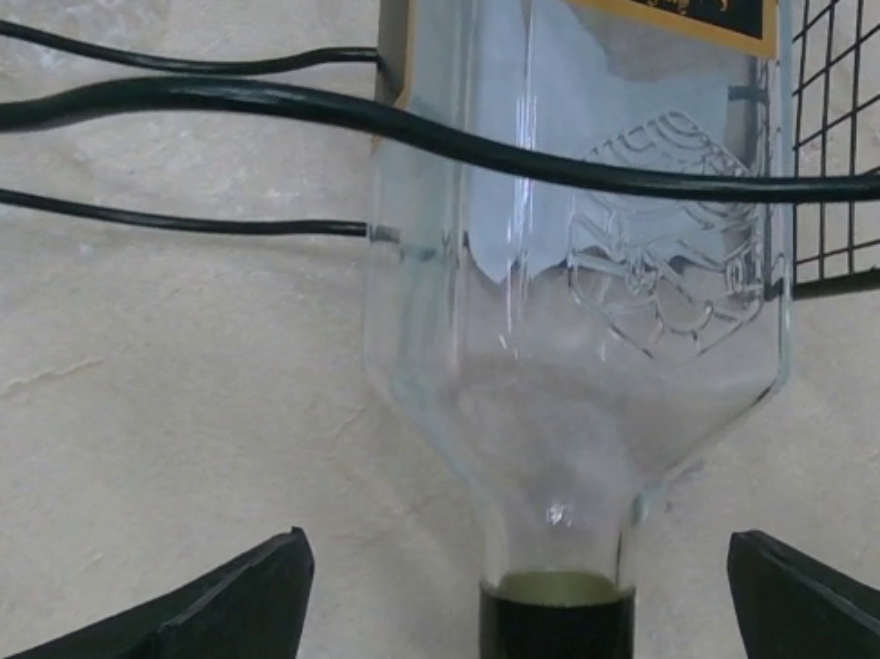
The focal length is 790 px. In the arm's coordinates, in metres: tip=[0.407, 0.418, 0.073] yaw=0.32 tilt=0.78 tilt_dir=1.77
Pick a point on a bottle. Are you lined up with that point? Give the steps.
Bottle: pixel (578, 310)
Where the gripper would land if lowered straight down: (519, 548)
Offset right in the picture: about 0.006 m
Offset up in the picture: about 0.042 m
Picture right, in the arm's axes = (cos(yaw), sin(yaw)) = (cos(0.32), sin(0.32)) = (0.949, 0.315)
Picture up, in the arm's axes = (-sin(yaw), cos(yaw)) = (-0.315, 0.949)
Move = offset right * picture right + offset up * picture up = 0.006 * (0.949, 0.315) + 0.042 * (-0.315, 0.949) = (-0.008, 0.042) m
Target = tip + move = (0.407, 0.418) + (-0.008, 0.042) = (0.399, 0.460) m
Distance to move = sqrt((-0.008)^2 + 0.042^2) = 0.043 m
Lined up (within 0.02 m)? 0.043 >= 0.02, so no
